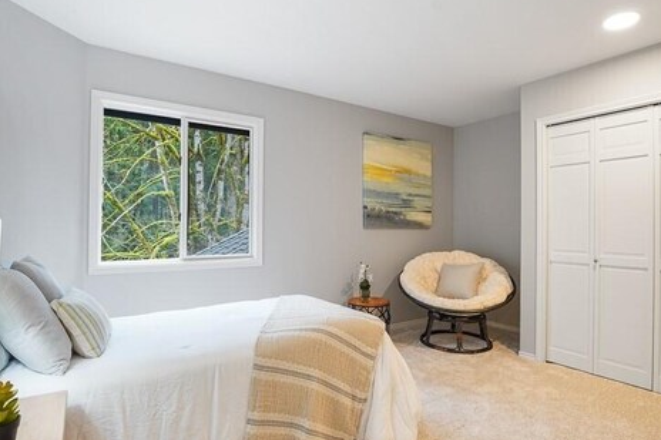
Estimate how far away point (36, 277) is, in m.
1.847
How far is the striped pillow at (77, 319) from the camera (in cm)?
167.3
